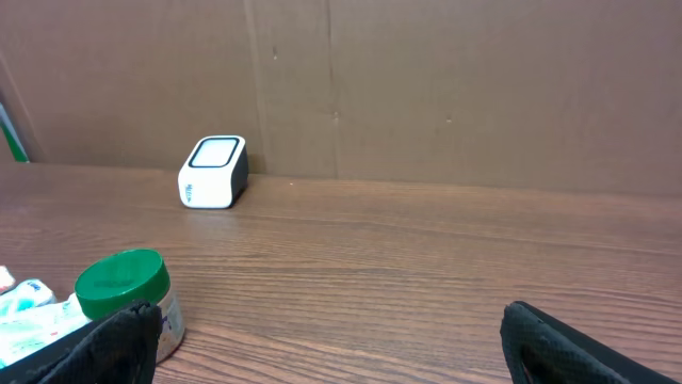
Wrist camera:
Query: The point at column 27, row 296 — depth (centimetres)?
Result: 34.1
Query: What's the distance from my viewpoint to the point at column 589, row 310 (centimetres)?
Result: 33.3
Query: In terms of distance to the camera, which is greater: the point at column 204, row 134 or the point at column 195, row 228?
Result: point at column 204, row 134
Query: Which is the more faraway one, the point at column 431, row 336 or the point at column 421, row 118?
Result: point at column 421, row 118
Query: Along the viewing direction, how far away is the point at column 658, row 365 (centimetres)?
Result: 27.9
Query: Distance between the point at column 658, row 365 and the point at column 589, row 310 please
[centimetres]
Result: 6.1
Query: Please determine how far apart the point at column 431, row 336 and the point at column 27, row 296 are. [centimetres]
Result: 39.6
